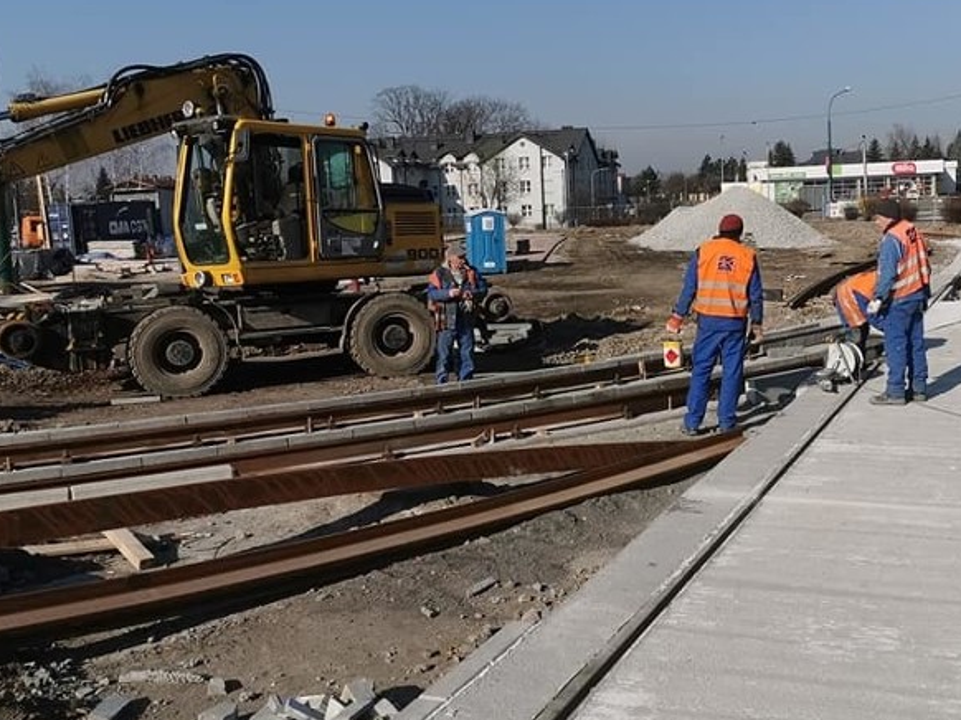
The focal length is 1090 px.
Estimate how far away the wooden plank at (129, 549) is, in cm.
669.5
